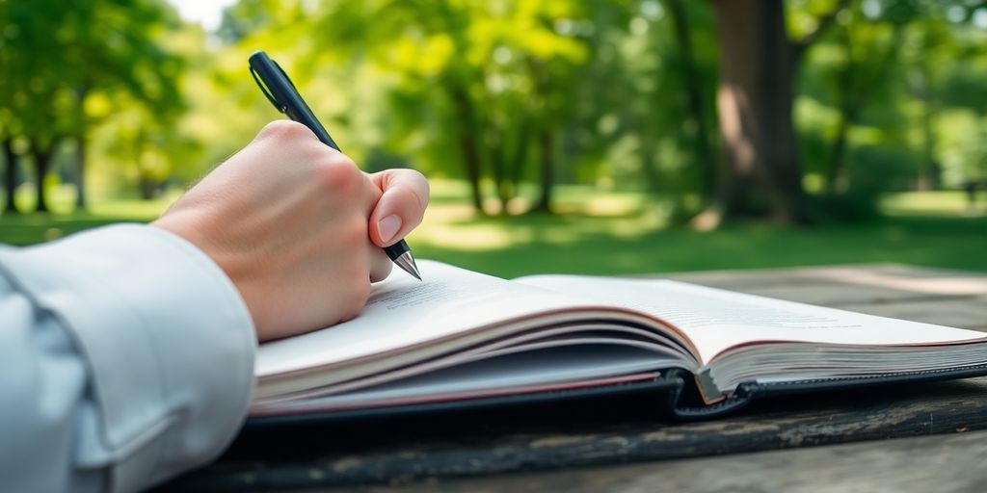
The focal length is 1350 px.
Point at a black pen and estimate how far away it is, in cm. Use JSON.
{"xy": [306, 118], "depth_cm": 54.2}
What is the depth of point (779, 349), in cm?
47.3
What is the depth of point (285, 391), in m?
0.42
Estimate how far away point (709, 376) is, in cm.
45.8
